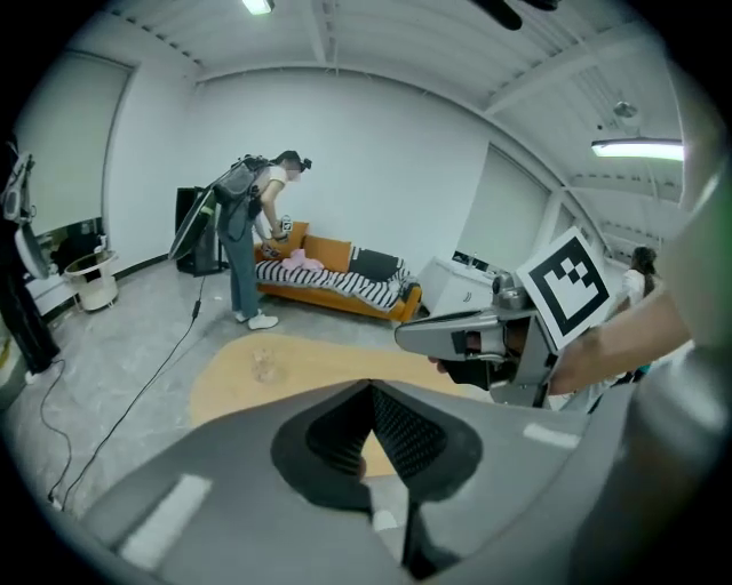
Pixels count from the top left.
[request] Which of the surface at (394, 264) and the orange sofa located at (332, 279) is the camera farther from?
[reply] Looks like the surface at (394, 264).
[request] The surface at (336, 249) is further than the surface at (281, 339) by how much?
[reply] The surface at (336, 249) is 1.15 m farther back.
[request] Camera distance of the surface at (249, 166)?
[reply] Roughly 0.79 m.
[request] Find the depth of the surface at (440, 266).
[reply] Roughly 1.92 m.
[request] camera to the surface at (352, 202) distance pls
[reply] I'd say 1.79 m.
[request] In this image, is the surface at (300, 309) over 3 m away from the camera?
[reply] No.
